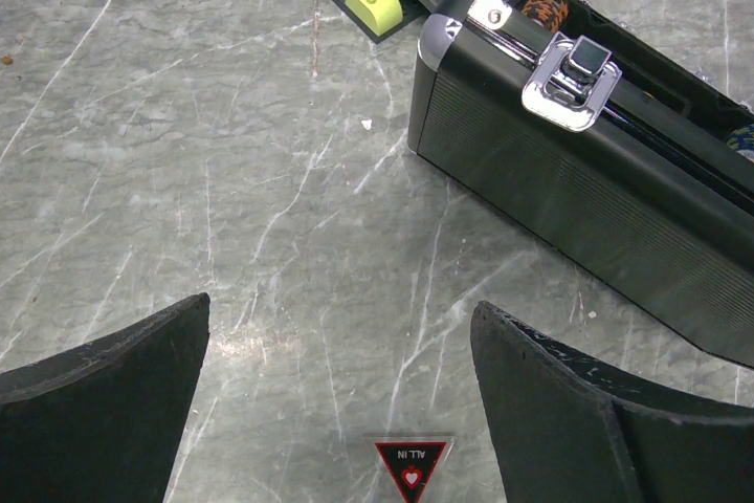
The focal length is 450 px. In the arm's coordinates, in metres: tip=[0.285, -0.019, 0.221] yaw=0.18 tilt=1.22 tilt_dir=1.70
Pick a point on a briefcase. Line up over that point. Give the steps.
Briefcase: at (689, 154)
Where the gripper would land: (310, 364)
Error right in the image ≈ 0.124 m
Error up in the image ≈ 0.057 m
Image right, in the arm's axes = (cos(yaw), sin(yaw)) = (cos(0.18), sin(0.18)) = (0.984, 0.179)
Image up, in the arm's axes = (-sin(yaw), cos(yaw)) = (-0.179, 0.984)
Move = error right × image right + error up × image up = 0.124 × (0.984, 0.179) + 0.057 × (-0.179, 0.984) = (0.112, 0.078) m
Goal = tip + move = (0.285, -0.019) + (0.112, 0.078) = (0.397, 0.059) m
Distance to move = √(0.112² + 0.078²) = 0.136 m
Lined up already (within 0.02 m)? 0.136 ≥ 0.02, so no
